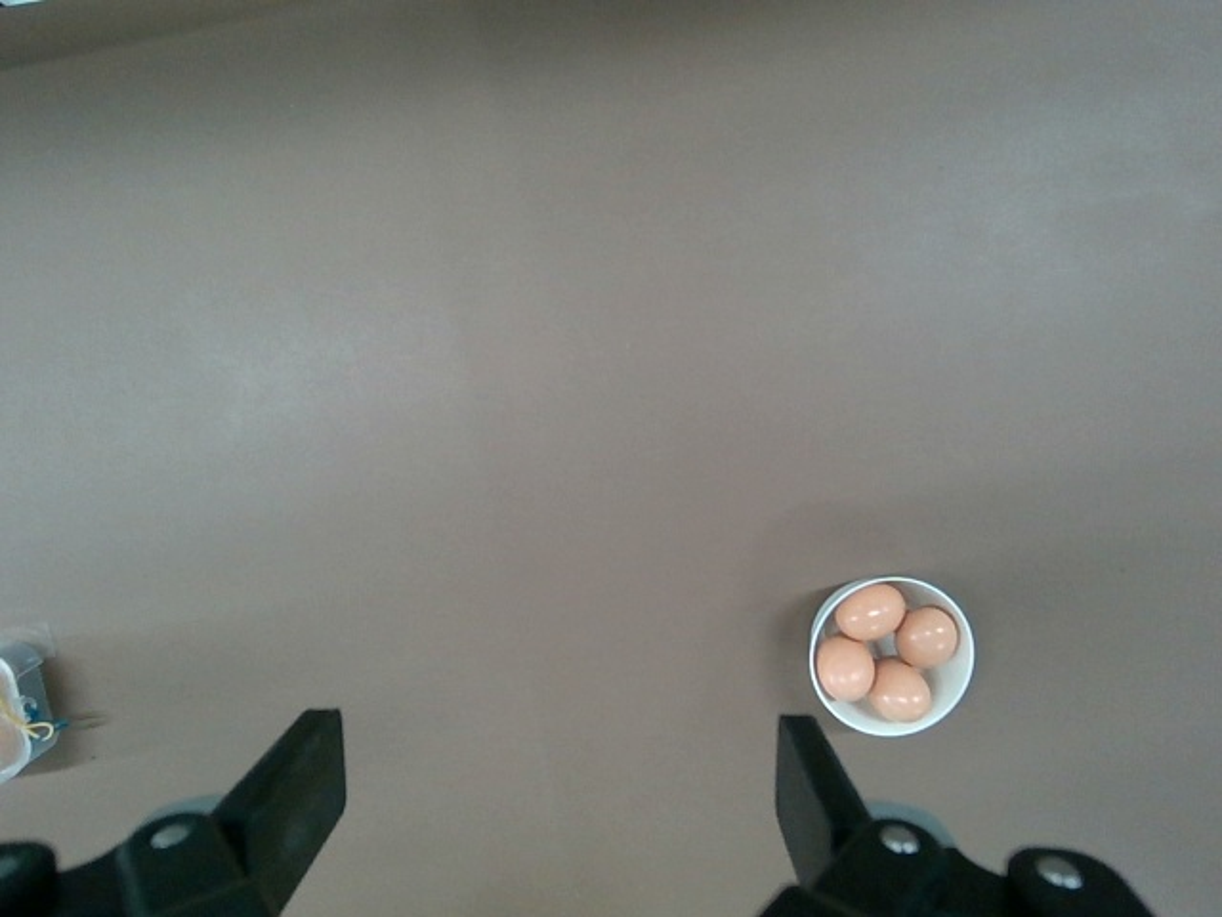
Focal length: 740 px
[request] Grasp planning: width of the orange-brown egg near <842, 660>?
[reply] 40 mm.
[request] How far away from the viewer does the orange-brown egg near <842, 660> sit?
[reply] 531 mm.
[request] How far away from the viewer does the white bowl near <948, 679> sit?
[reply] 543 mm.
